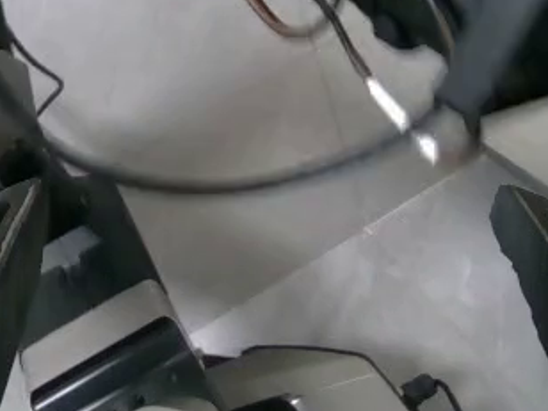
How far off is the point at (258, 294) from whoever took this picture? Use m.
1.088 m
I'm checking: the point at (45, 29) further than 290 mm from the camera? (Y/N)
Y
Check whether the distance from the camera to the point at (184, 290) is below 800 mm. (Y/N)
N
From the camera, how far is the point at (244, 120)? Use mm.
857 mm
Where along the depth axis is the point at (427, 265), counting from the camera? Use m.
1.008 m
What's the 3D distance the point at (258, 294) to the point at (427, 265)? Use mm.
305 mm
